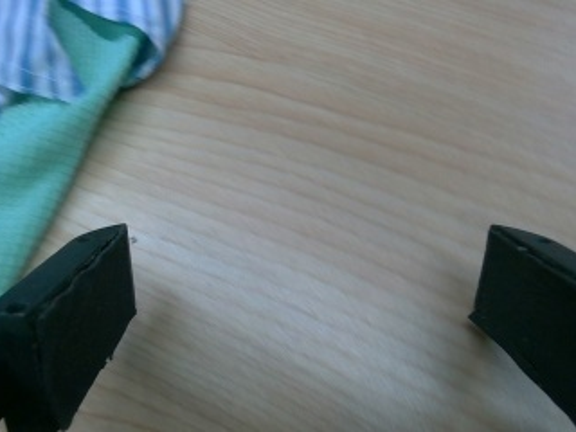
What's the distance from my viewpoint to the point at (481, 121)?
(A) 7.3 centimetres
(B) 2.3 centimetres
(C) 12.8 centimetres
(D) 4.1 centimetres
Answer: (C) 12.8 centimetres
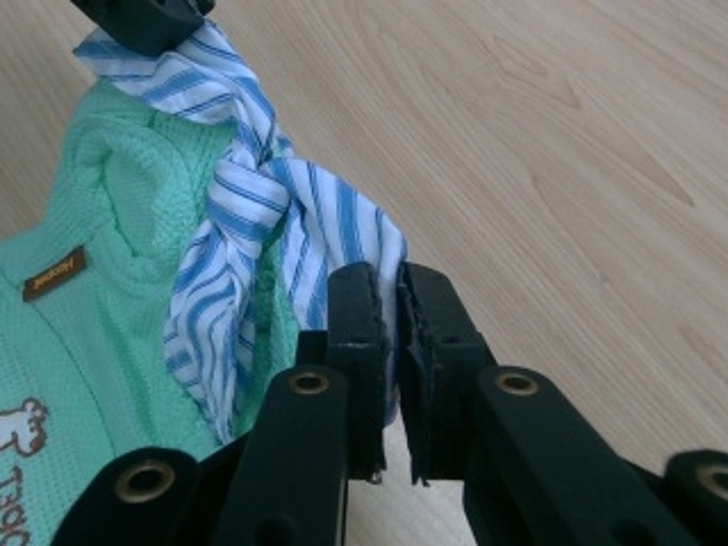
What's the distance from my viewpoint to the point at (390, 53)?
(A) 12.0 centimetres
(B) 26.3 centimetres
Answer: (B) 26.3 centimetres
